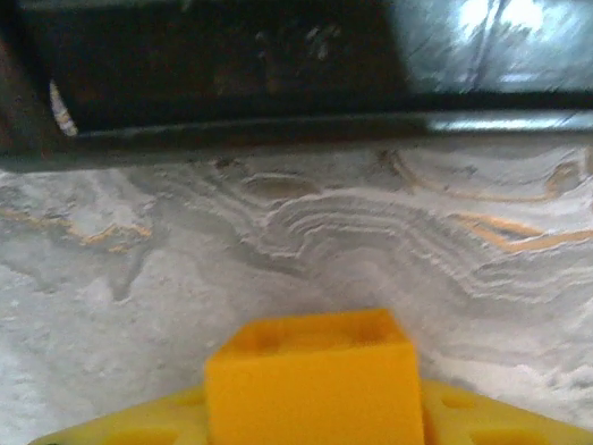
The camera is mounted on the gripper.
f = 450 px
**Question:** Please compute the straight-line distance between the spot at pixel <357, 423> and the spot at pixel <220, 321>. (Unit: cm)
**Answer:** 4.4 centimeters

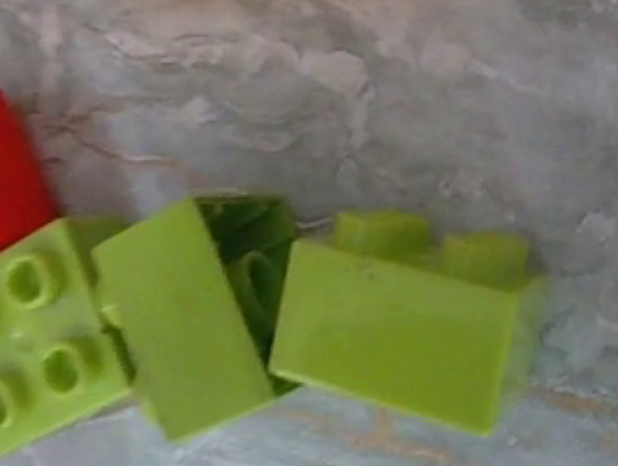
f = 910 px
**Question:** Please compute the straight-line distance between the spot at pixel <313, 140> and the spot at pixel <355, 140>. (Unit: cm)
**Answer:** 0.8 centimeters

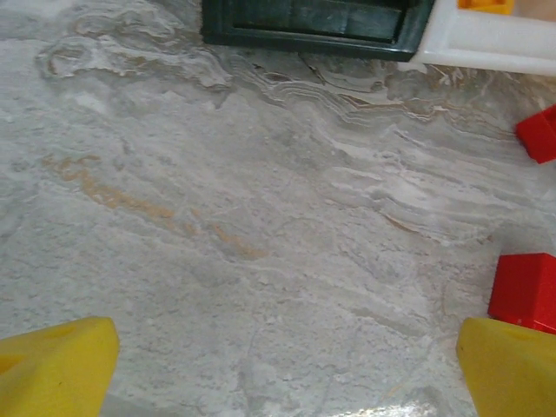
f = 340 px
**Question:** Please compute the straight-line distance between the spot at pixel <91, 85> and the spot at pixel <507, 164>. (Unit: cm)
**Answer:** 26.5 centimeters

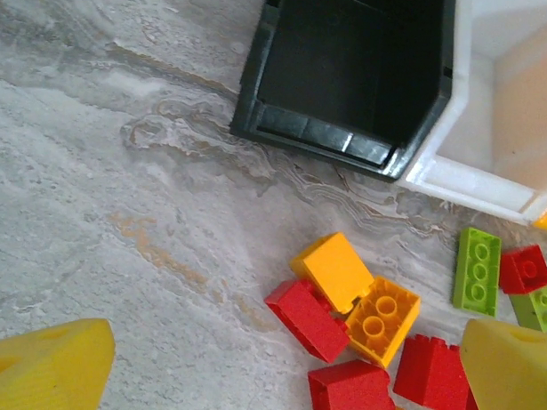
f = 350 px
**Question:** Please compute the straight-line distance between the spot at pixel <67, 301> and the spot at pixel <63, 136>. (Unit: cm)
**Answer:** 10.0 centimeters

